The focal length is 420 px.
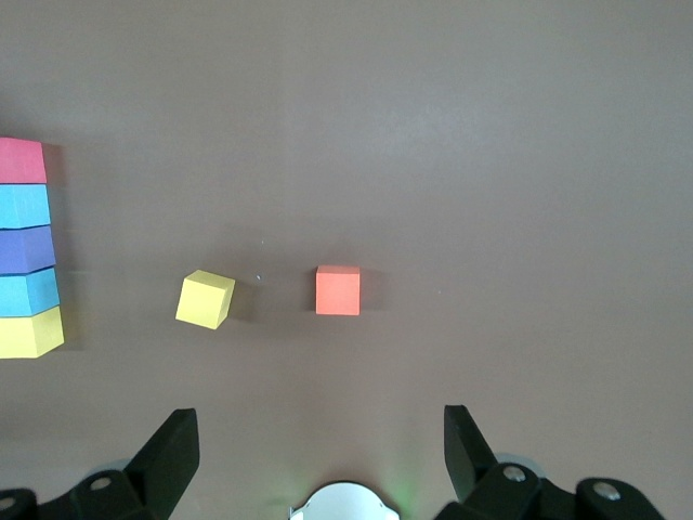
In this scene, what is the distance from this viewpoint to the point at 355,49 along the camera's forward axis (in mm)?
588

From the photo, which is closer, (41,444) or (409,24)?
(409,24)

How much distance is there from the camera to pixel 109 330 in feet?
2.185

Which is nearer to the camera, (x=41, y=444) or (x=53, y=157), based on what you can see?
(x=53, y=157)

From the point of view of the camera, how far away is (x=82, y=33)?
22.90 inches

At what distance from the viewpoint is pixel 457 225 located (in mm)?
636

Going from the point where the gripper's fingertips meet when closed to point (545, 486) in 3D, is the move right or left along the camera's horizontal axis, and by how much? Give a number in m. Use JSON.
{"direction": "right", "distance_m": 0.060}

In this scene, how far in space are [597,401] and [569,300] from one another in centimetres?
18.6

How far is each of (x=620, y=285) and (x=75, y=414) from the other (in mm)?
913

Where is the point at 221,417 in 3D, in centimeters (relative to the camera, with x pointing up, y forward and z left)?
(-26.0, 69.5, 21.3)

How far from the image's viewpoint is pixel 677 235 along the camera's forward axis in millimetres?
639

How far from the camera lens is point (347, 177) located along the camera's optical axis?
62.2 centimetres

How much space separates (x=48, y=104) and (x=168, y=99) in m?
0.174

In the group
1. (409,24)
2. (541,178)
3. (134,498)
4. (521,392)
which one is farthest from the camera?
(521,392)

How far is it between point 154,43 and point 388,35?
12.98 inches

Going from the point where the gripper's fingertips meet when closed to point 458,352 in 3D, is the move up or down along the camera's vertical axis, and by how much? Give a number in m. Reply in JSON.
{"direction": "down", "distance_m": 0.087}

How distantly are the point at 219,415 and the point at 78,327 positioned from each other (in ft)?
0.872

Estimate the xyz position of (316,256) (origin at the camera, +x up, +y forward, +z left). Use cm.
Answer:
(0.8, 64.4, 5.0)

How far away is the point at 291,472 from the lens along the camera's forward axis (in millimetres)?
715

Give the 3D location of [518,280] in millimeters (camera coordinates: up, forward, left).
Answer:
(-29, 652, -264)

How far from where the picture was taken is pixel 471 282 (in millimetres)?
653

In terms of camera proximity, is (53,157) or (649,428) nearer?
(53,157)

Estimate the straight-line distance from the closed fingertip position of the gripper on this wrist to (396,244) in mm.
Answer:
493

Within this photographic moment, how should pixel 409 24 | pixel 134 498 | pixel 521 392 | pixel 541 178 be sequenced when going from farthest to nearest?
pixel 521 392 > pixel 541 178 > pixel 409 24 > pixel 134 498

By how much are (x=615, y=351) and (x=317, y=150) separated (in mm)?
574

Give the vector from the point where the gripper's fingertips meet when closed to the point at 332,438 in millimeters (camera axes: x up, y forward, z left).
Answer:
(-237, 539, 16)

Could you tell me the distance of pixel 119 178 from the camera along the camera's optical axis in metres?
0.620
